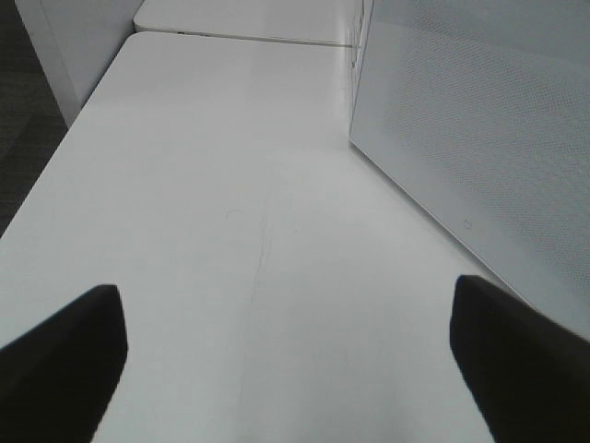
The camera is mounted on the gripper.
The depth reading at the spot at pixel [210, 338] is 38 cm.
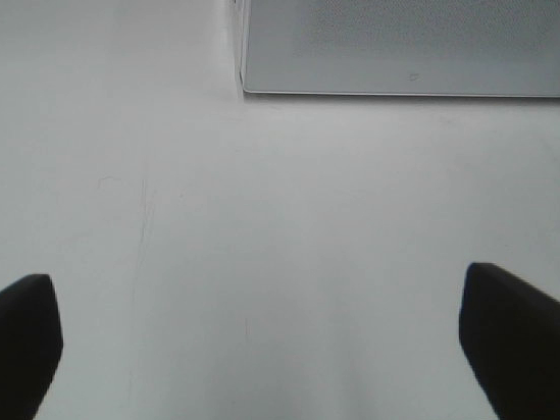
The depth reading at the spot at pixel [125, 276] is 40 cm.
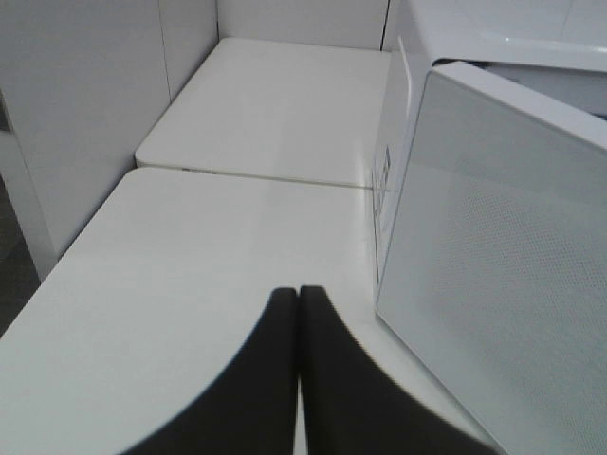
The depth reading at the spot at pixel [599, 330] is 26 cm.
